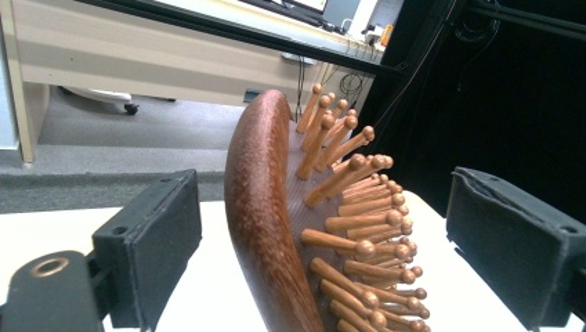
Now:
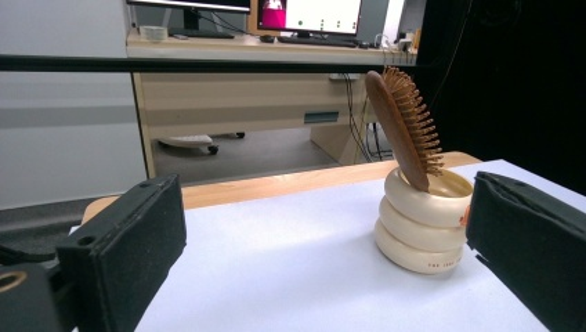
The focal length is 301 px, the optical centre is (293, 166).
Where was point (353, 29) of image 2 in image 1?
[320, 6]
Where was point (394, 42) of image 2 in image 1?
[362, 32]
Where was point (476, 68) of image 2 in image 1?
[439, 83]
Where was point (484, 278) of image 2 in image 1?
out of view
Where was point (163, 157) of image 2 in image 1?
[61, 106]
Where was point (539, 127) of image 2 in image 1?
[485, 161]
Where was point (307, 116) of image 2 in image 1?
[248, 95]
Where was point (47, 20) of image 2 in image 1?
out of view
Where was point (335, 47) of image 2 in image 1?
[295, 20]
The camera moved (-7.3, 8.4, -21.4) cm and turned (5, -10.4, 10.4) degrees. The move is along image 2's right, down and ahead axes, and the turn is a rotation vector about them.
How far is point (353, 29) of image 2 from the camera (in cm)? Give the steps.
Match in image 1: (320, 6)
Lens distortion: small
Corrected for the turn = (320, 6) rotated by (-5, 10.4, -10.4) degrees = (347, 28)
Disparity in x = 347 - 353 = -6 px, too small to triangulate
Estimated depth ~ 180.1 cm
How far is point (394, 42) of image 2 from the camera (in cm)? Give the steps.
Match in image 1: (362, 32)
Lens distortion: small
Corrected for the turn = (362, 32) rotated by (-5, 10.4, -10.4) degrees = (395, 41)
Disparity in x = 395 - 394 = 1 px, too small to triangulate
Estimated depth ~ 181.0 cm
